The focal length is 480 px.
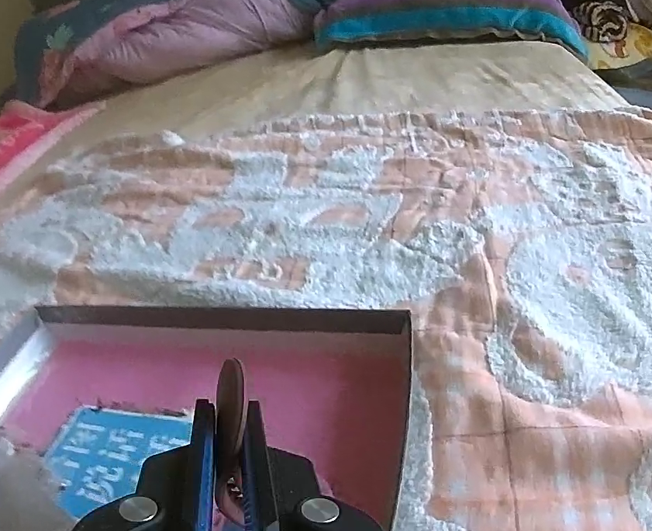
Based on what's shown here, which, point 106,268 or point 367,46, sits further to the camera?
point 367,46

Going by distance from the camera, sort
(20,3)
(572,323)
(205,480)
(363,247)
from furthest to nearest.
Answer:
(20,3)
(363,247)
(572,323)
(205,480)

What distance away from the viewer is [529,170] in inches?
18.35

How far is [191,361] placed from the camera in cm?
31.2

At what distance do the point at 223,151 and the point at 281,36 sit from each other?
0.727 metres

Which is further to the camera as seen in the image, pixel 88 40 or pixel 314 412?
pixel 88 40

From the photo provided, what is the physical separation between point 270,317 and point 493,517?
0.180m

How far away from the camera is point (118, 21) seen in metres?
1.071

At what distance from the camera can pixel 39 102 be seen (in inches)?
44.87

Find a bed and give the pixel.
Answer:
(578,331)

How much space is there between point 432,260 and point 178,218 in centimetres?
27.4

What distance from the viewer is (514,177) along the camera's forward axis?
0.459 m

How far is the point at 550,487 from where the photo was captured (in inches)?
7.94

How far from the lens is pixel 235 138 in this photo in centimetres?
62.3

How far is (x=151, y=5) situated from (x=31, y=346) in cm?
112.4

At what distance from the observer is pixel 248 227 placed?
45.4 cm

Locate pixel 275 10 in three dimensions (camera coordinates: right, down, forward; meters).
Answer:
(-0.101, -0.663, 1.110)

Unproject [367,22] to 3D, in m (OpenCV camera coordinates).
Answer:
(0.115, -0.548, 0.983)

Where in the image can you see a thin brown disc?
[230,394]
